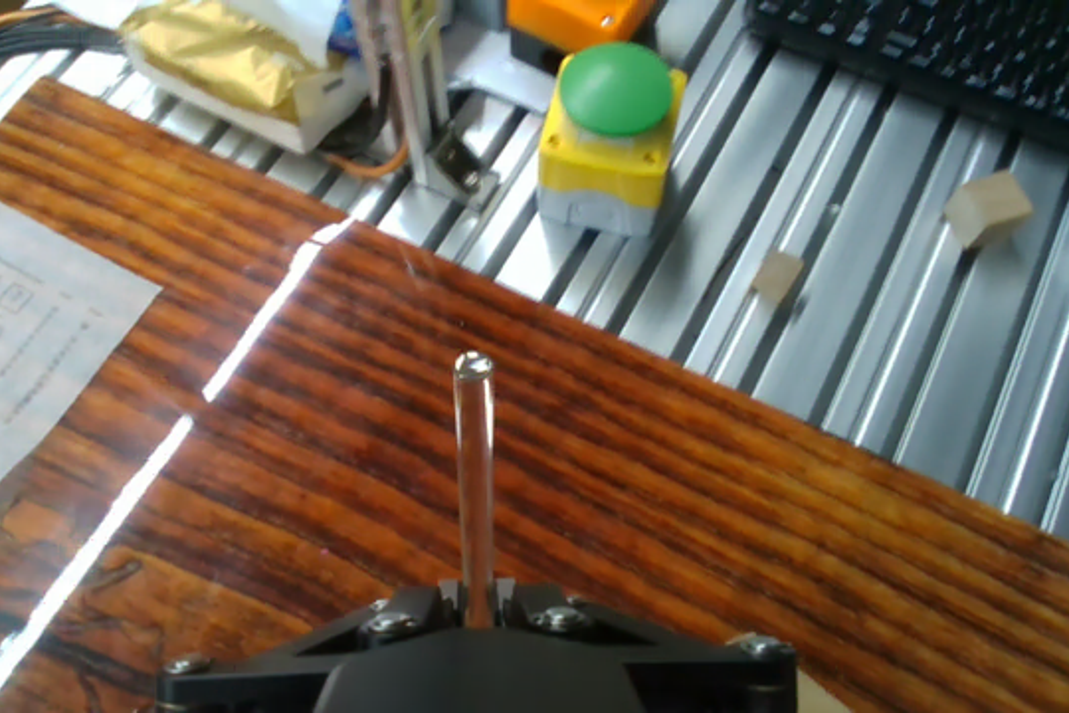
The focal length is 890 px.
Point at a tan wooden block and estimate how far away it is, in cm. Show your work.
Location: (990, 206)
Edge pixels: (977, 181), (1000, 240)
Span in pixels = √((1000 − 977)² + (240 − 181)²) = 63 px
Physical span ≈ 3.6 cm
Depth = focal length × physical span ÷ span in pixels = 890 × 3.6 ÷ 63 = 50.9 cm
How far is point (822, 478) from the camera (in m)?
0.46
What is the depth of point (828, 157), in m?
0.55
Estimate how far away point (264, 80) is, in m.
0.50
